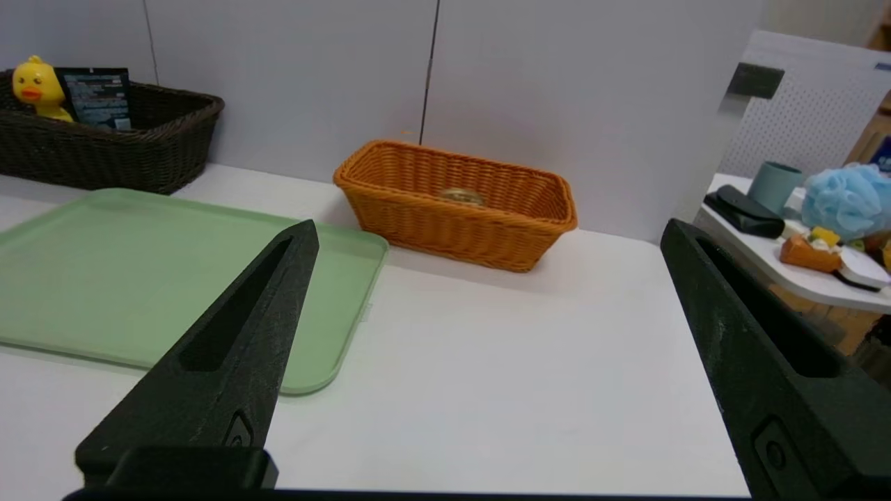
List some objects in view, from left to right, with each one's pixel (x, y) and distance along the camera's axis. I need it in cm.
1. yellow rubber duck: [35, 83]; 57.7 cm
2. black package: [99, 97]; 63.3 cm
3. green tray: [114, 275]; 43.6 cm
4. dark brown wicker basket: [167, 147]; 55.3 cm
5. orange wicker basket: [529, 181]; 66.0 cm
6. gray cup: [774, 182]; 88.2 cm

